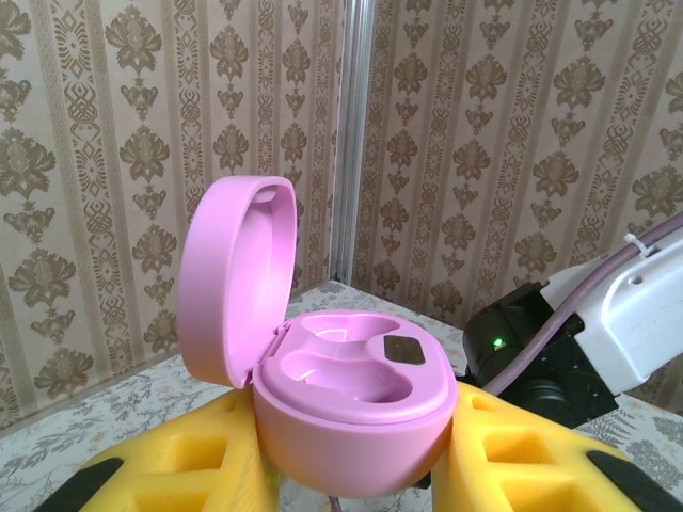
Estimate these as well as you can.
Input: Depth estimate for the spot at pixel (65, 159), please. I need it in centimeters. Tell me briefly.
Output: Around 47.8 centimetres.
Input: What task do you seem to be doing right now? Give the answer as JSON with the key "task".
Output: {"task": "holding a pink case with its lid open"}
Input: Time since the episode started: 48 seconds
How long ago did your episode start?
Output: 48 seconds ago
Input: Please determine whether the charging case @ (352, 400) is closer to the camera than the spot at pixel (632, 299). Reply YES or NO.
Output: YES
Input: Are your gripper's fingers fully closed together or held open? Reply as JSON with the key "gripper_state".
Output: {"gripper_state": "open"}
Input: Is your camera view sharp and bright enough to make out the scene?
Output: Yes, the scene is evenly lit and clear enough to see the wallpaper pattern.
